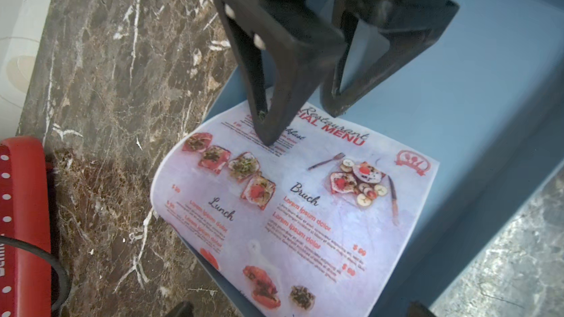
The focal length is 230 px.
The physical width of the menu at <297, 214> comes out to 137 mm.
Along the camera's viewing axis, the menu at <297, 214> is 116 mm out.
